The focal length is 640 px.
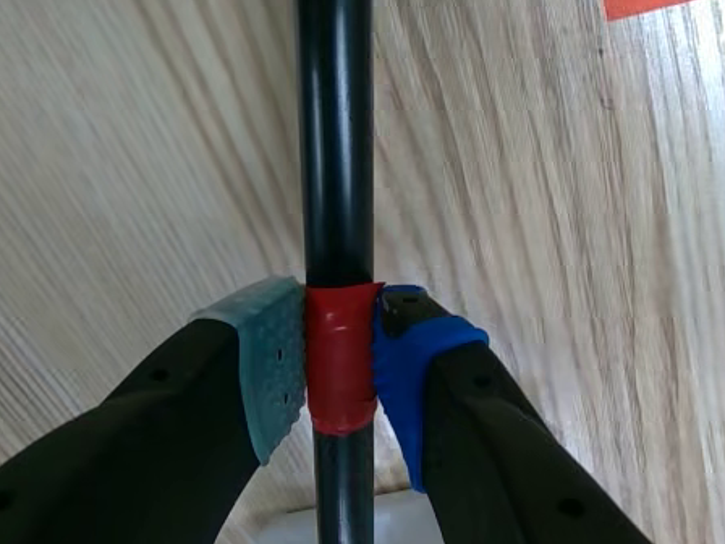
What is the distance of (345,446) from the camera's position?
11.6 cm

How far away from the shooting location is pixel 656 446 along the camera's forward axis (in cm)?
15.4

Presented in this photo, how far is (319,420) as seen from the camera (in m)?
0.114

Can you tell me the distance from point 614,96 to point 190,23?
7.9 centimetres

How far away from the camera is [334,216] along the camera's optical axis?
0.335 feet

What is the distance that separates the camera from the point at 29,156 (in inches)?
5.17

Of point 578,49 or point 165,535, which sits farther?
point 578,49

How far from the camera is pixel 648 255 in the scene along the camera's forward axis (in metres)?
0.130

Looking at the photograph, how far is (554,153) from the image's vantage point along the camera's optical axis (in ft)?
0.401

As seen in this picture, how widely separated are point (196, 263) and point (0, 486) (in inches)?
3.13

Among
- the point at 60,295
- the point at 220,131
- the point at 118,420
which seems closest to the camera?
the point at 118,420

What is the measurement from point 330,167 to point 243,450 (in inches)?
1.79

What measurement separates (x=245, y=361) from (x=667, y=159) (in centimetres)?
8.9

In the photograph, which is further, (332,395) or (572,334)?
(572,334)

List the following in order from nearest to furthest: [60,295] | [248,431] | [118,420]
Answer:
[118,420], [248,431], [60,295]

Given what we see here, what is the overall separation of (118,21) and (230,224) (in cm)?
4.3

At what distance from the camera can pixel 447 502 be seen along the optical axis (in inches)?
3.41

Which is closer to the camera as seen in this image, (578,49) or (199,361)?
(199,361)

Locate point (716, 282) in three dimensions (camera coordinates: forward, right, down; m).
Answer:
(0.132, 0.076, 0.002)

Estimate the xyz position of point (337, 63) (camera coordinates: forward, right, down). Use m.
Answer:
(0.094, -0.004, -0.031)

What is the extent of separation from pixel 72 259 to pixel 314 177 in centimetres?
7.1

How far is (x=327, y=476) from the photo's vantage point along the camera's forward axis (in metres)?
0.120

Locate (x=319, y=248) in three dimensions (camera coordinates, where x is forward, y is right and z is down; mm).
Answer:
(105, -7, -4)
